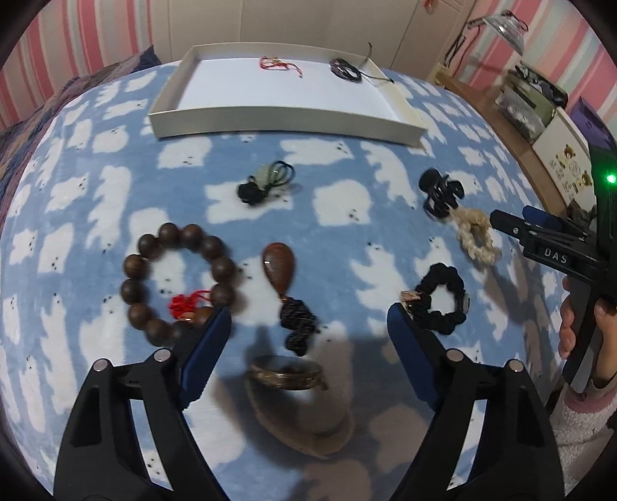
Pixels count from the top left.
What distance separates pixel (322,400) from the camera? Looks like 152 millimeters.
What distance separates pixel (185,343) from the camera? Looks like 77 millimeters.
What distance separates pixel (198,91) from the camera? Looks like 272 millimeters.
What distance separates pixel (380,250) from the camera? Looks like 217 millimeters.
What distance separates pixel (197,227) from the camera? Looks like 177 millimeters.
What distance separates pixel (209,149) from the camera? Looks like 230 millimeters.
